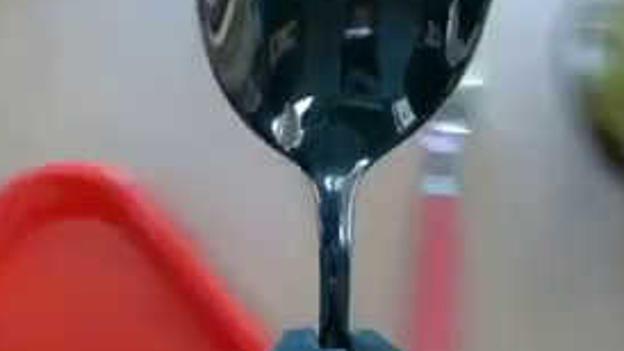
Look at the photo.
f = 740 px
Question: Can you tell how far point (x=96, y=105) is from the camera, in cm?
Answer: 42.9cm.

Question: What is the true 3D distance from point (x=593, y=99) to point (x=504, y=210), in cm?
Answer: 6.9cm.

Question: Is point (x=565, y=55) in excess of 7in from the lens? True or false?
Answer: True.

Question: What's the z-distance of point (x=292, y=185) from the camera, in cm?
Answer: 36.4cm.

